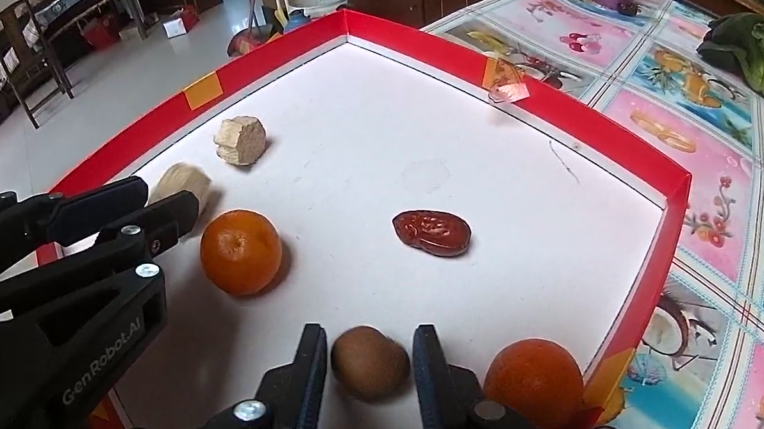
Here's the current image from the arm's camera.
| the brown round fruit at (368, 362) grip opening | 1 inch. |
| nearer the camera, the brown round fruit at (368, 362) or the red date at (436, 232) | The brown round fruit. |
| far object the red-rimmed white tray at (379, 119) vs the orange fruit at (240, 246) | The red-rimmed white tray. |
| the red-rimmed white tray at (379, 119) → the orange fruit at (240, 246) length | 5 inches. |
